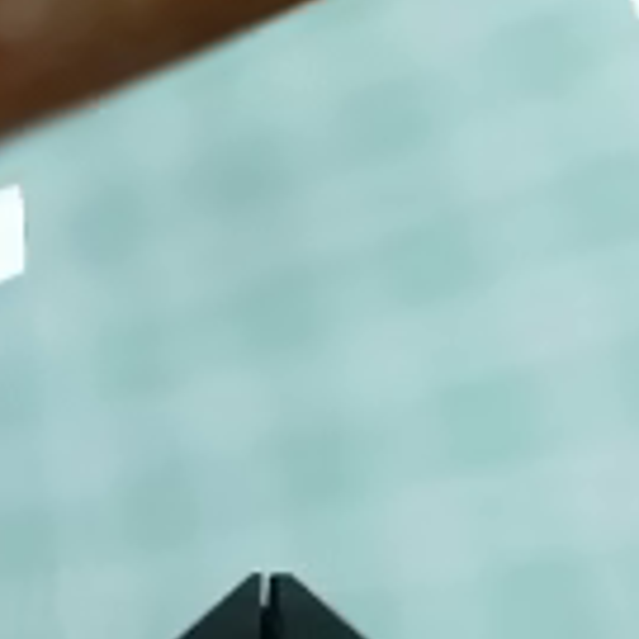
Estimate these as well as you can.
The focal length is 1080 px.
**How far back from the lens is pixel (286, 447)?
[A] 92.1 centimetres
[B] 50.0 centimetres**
B

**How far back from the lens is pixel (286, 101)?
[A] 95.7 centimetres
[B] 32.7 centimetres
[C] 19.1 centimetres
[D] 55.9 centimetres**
D

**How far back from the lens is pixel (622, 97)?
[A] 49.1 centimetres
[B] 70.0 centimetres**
A

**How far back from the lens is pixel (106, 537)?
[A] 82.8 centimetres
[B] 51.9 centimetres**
B

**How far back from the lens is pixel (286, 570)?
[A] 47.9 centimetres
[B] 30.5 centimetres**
A

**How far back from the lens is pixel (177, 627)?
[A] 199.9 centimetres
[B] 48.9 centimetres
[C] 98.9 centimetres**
B

